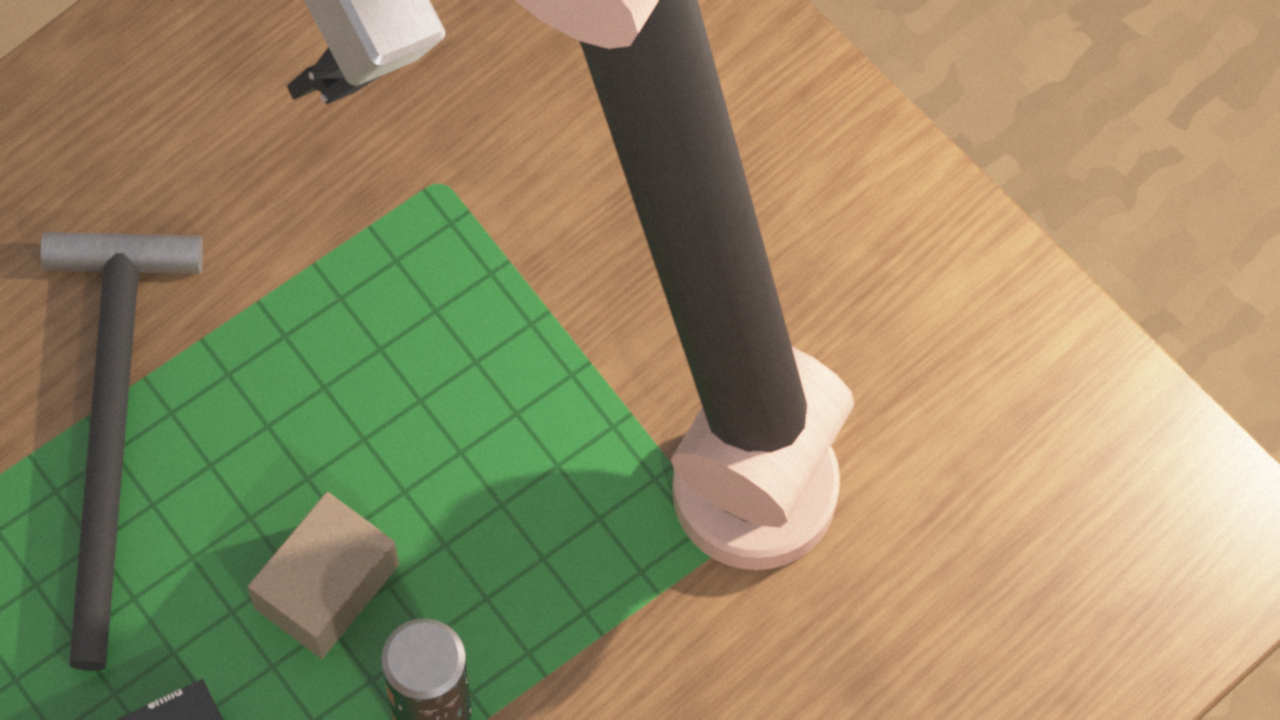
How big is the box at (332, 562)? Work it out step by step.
Physical size ≈ 9.1 cm
Opposite edges: (280, 627), (367, 521)
Apparent size = √((367 − 280)² + (627 − 521)²) = 137 px
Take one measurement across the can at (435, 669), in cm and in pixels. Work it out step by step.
Physical size ≈ 5.2 cm
Opposite edges: (384, 676), (466, 666)
Apparent size = √((466 − 384)² + (676 − 666)²) = 83 px
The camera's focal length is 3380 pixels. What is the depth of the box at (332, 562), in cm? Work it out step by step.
Depth = focal length × physical size / apparent size = 3380 × 9.1 / 137 = 224.5 cm
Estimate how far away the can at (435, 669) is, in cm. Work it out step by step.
Depth = focal length × physical size / apparent size = 3380 × 5.2 / 83 = 211.8 cm
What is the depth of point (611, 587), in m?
2.301
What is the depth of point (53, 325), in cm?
236.5
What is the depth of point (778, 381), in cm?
209.5
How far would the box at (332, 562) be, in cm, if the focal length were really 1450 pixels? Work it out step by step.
Depth = focal length × physical size / apparent size = 1450 × 9.1 / 137 = 96.3 cm
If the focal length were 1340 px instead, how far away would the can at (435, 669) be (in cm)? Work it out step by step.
Depth = focal length × physical size / apparent size = 1340 × 5.2 / 83 = 84.0 cm
